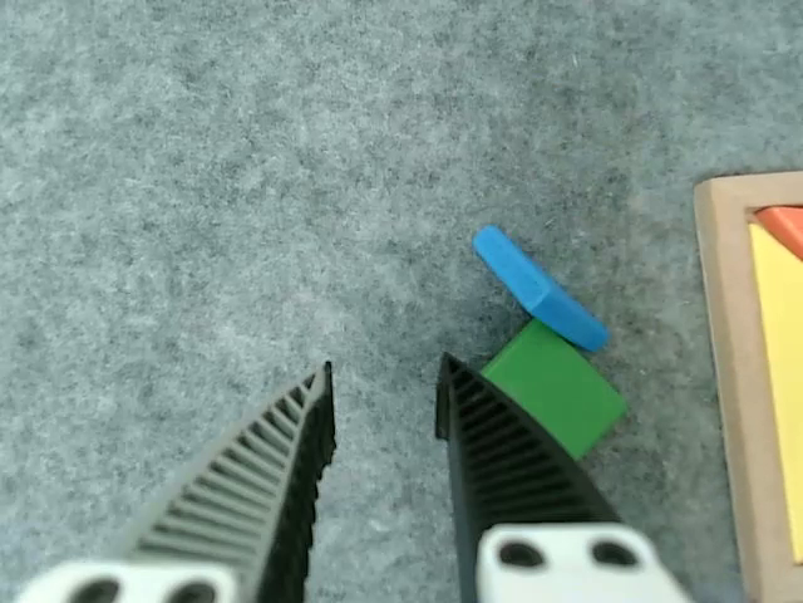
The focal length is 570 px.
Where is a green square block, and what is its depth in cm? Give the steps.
Position in the image: (540, 369)
Edges: (508, 343), (605, 432)
Apparent size = √((605 - 508)² + (432 - 343)²) = 132 px
Actual size ≈ 3.6 cm
Distance from the camera = focal length · actual size / apparent size = 570 · 3.6 / 132 = 15.5 cm
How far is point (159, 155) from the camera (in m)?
0.171
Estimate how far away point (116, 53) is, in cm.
17.4
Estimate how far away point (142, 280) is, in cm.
16.8
